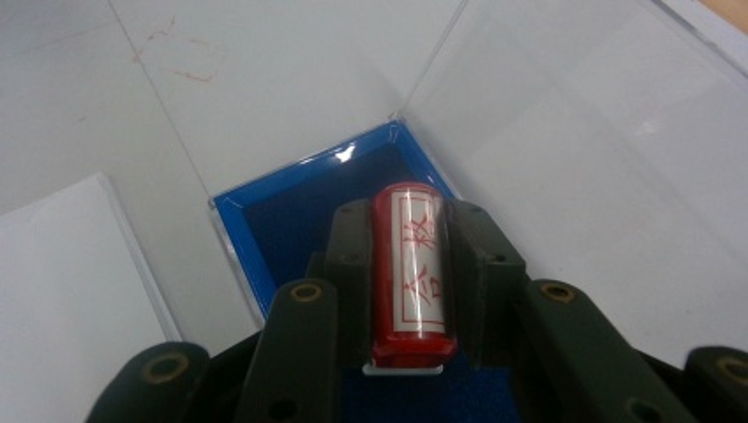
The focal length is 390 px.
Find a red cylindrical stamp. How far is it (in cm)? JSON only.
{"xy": [413, 342], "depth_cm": 7.8}
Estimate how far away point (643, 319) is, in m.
0.150
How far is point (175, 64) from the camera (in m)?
0.193
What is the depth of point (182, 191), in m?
0.164
